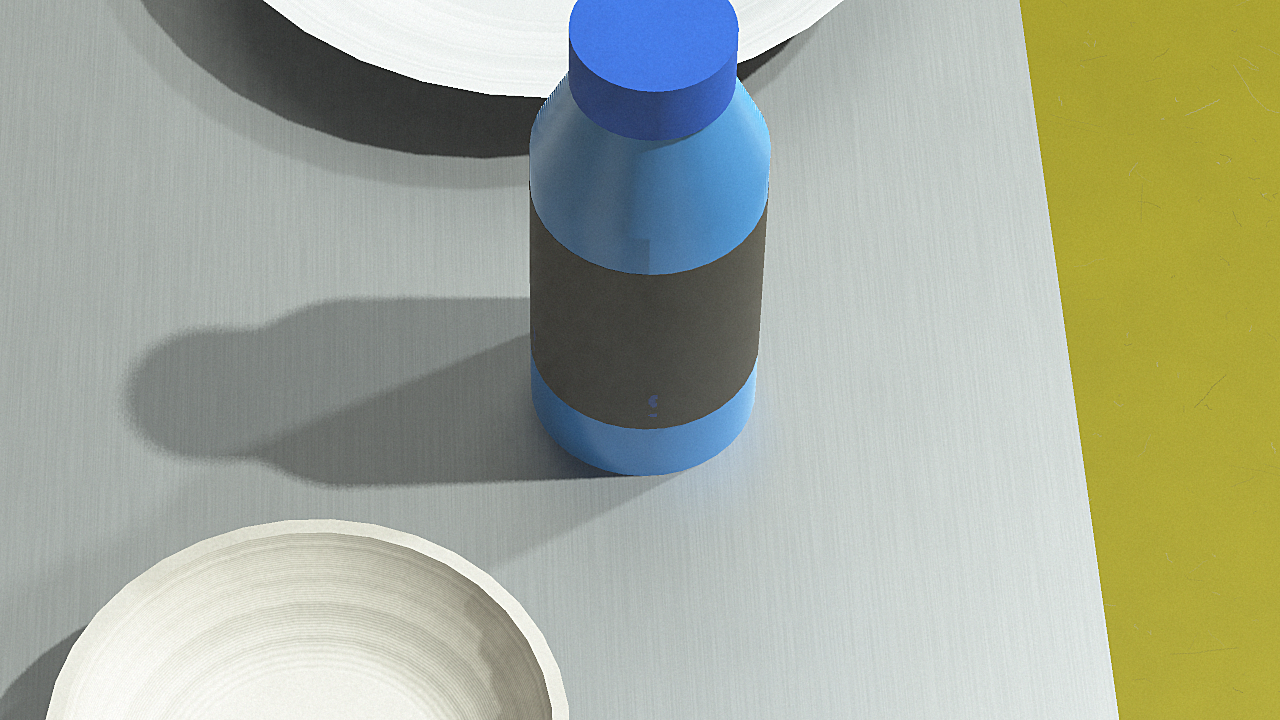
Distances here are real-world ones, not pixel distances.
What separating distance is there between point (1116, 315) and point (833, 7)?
0.609m

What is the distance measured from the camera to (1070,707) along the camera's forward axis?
779 millimetres

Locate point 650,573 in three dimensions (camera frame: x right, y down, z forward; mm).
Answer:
(2, 40, 795)

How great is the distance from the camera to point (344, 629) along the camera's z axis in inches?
30.62

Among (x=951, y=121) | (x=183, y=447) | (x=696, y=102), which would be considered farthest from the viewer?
(x=951, y=121)

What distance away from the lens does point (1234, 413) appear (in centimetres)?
142.8

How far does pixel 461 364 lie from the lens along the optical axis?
2.708 feet

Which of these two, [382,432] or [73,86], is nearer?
[382,432]

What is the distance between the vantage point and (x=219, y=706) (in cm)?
77.1

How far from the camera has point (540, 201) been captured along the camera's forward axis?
76.5 centimetres

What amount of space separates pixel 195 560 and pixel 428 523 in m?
0.052

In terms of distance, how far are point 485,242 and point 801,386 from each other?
0.072m

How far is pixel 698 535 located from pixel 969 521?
52 mm

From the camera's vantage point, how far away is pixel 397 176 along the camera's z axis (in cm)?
85.5

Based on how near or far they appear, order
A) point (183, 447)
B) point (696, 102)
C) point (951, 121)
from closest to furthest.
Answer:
point (696, 102) < point (183, 447) < point (951, 121)

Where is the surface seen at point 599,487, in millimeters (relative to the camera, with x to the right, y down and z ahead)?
(-8, 24, 808)

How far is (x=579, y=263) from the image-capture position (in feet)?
2.509

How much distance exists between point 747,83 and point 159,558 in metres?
0.166

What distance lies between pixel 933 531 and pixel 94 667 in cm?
16.2

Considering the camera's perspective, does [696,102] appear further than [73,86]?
No

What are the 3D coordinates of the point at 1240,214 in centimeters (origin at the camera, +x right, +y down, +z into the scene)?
(21.1, -5.1, 148.2)

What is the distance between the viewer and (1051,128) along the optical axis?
59.25 inches
